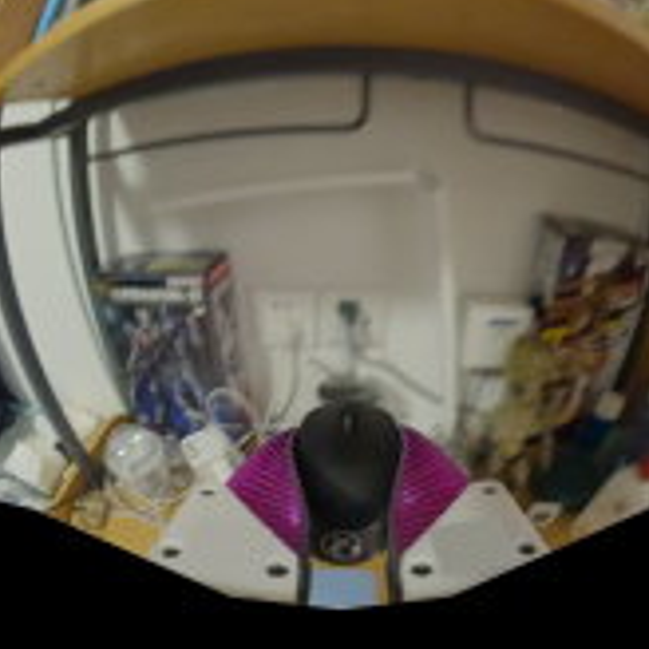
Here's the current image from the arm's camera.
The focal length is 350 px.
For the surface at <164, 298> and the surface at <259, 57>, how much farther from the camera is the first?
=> 7.2 in.
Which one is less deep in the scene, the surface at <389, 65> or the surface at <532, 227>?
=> The surface at <389, 65>.
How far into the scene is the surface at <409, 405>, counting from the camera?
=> 21.2 in.
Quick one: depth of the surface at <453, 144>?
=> 13.9 in.
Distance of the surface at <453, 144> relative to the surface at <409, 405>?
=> 15.4 in.
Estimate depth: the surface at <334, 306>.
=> 18.2 in.
